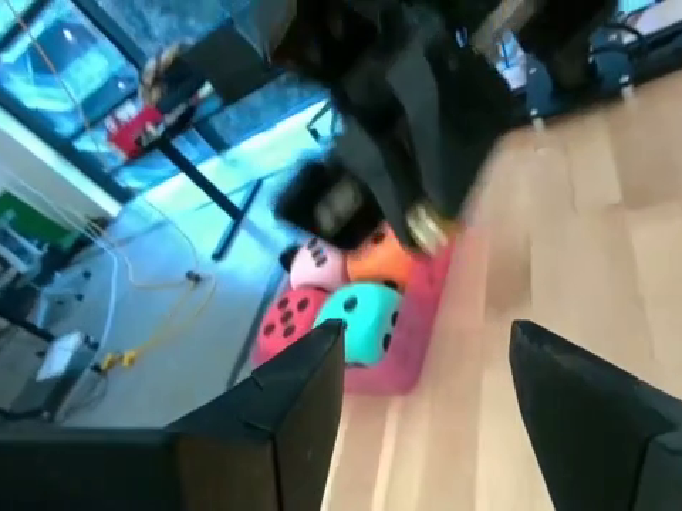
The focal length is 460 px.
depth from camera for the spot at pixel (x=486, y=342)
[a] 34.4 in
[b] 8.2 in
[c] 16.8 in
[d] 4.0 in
[c]
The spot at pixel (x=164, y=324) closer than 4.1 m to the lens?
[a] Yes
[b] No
[a]
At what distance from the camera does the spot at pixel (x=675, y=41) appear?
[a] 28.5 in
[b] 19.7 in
[b]
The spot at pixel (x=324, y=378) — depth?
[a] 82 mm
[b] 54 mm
[a]
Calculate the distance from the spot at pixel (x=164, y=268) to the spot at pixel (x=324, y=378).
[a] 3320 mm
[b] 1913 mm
[a]
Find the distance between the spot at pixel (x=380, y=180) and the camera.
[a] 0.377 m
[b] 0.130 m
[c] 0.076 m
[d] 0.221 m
[d]
